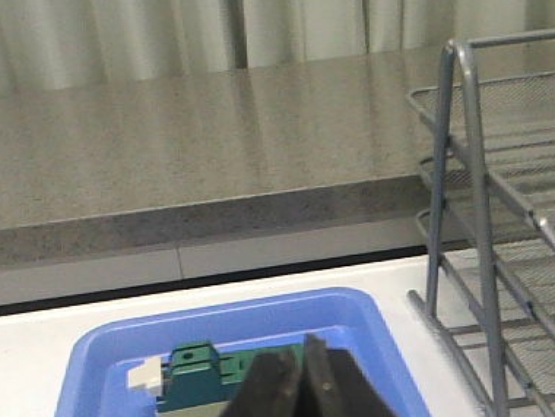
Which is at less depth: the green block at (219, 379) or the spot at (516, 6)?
the green block at (219, 379)
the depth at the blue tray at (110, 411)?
57.3 cm
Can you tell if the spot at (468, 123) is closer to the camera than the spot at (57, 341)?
yes
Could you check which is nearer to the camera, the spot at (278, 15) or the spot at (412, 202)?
the spot at (412, 202)
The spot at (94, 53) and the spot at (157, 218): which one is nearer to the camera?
the spot at (157, 218)
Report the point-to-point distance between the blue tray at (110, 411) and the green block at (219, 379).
10.2 cm
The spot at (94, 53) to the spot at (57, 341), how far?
67.3 cm
